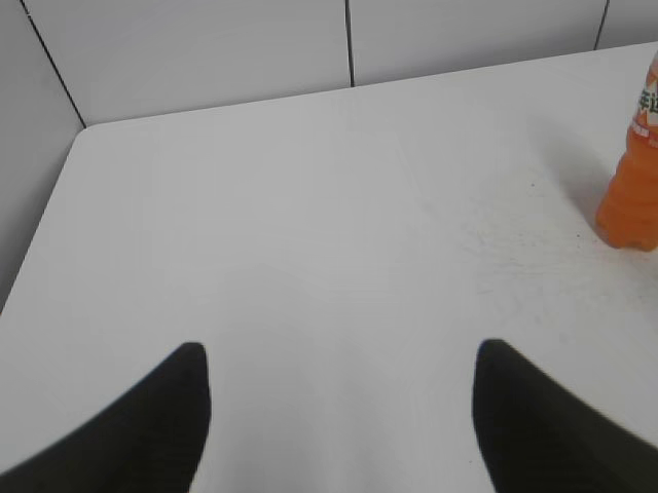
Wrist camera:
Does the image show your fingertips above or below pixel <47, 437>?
above

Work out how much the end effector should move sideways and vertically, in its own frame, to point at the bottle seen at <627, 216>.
262 mm to the right, then 77 mm down

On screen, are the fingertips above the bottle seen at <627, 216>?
no

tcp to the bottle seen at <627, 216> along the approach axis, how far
333 mm

